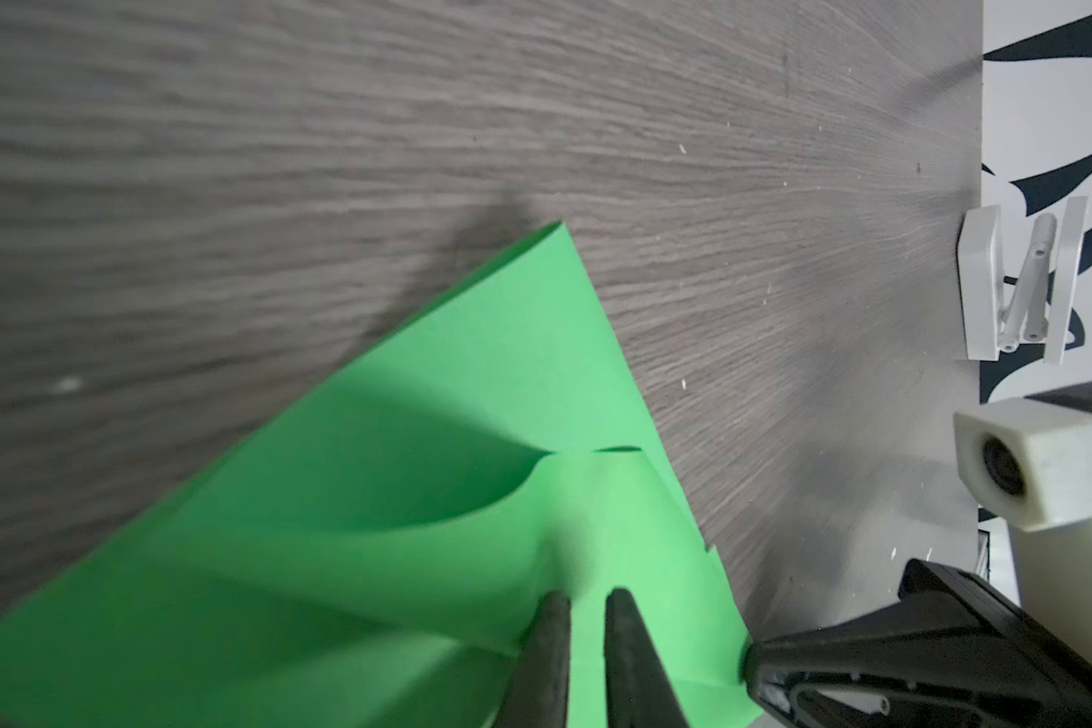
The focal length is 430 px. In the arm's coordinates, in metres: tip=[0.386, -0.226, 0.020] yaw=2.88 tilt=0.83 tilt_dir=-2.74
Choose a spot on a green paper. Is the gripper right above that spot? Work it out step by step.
Green paper: pixel (467, 417)
Spot straight below the gripper: (559, 608)
Gap right in the image ≈ -0.025 m
Gap up in the image ≈ 0.043 m
Image right, in the arm's axes = (cos(yaw), sin(yaw)) = (cos(2.88), sin(2.88)) = (-0.966, 0.259)
Image up, in the arm's axes = (-sin(yaw), cos(yaw)) = (-0.259, -0.966)
Move = gap right * image right + gap up * image up = -0.025 * (-0.966, 0.259) + 0.043 * (-0.259, -0.966) = (0.013, -0.048) m
Target = tip + move = (0.386, -0.226) + (0.013, -0.048) = (0.399, -0.274) m
Distance to move = sqrt(0.013^2 + (-0.048)^2) = 0.050 m
Lined up (within 0.02 m)? 0.050 >= 0.02, so no
